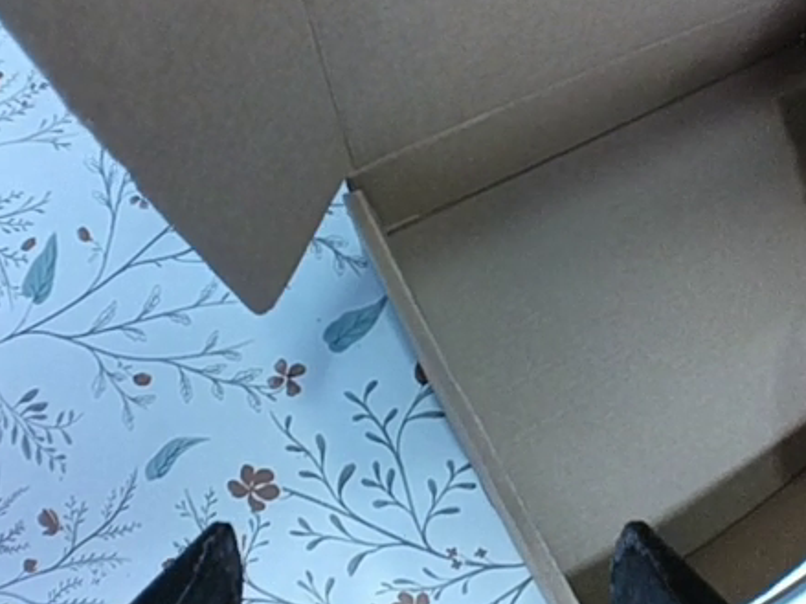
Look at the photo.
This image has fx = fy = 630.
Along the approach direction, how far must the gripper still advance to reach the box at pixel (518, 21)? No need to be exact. 4 in in the pointing direction.
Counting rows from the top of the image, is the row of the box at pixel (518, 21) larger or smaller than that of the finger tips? The row number is smaller for the box at pixel (518, 21).
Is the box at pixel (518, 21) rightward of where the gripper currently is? Yep
